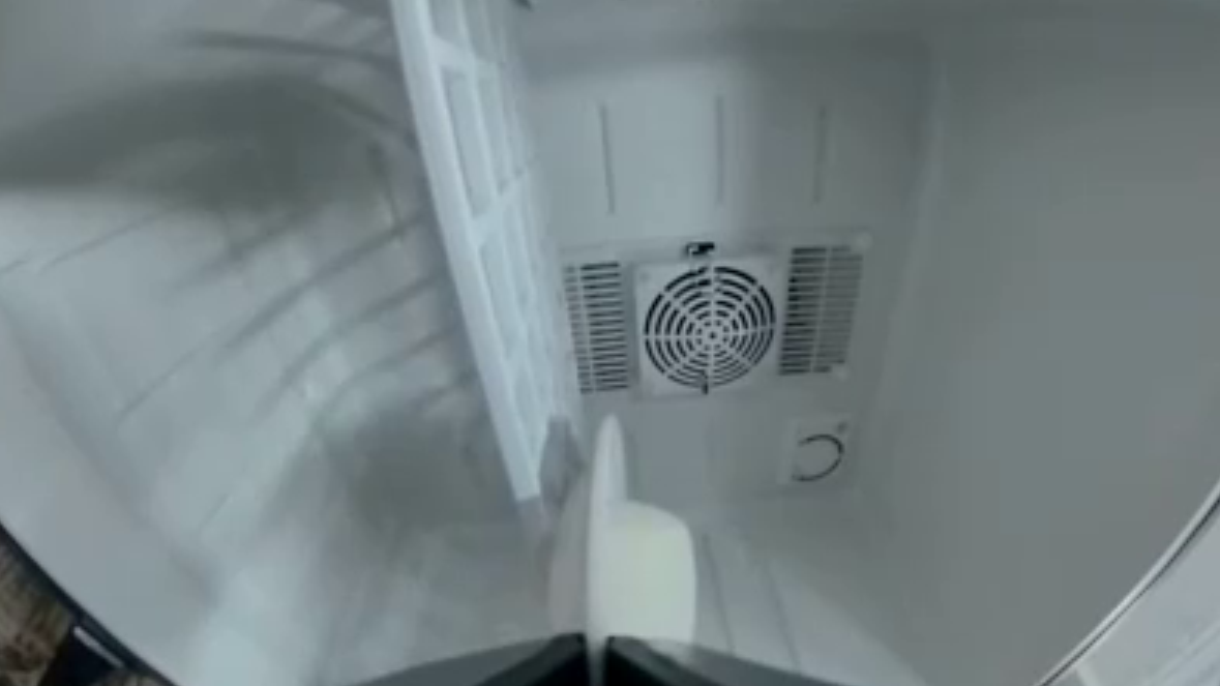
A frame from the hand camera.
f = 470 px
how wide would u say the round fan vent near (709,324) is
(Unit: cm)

7.8 centimeters.

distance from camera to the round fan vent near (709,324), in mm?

263 millimeters.

